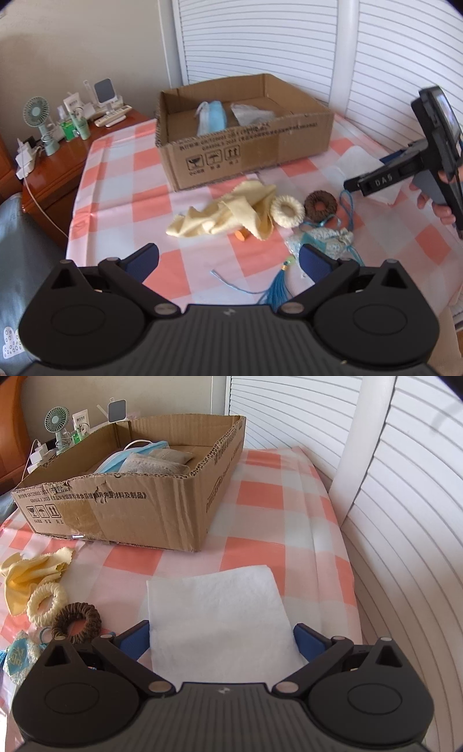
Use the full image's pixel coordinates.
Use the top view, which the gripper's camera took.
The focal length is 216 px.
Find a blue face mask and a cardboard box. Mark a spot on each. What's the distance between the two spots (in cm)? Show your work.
Blue face mask: at (215, 120), depth ~ 35.2 cm
Cardboard box: at (289, 145), depth ~ 29.1 cm
Difference across the image ~ 12.2 cm
Depth difference = 35.2 - 29.1 = 6.1 cm
Straight-line distance = sqrt(difference across the image**2 + depth difference**2) = sqrt(12.2**2 + 6.1**2) = 13.6 cm
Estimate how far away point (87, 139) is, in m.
0.57
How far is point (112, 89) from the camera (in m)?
0.58
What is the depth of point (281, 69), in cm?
55.7
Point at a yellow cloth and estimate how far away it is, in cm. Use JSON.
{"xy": [228, 211], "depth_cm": 22.8}
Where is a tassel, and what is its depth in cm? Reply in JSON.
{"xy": [276, 289], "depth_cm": 18.9}
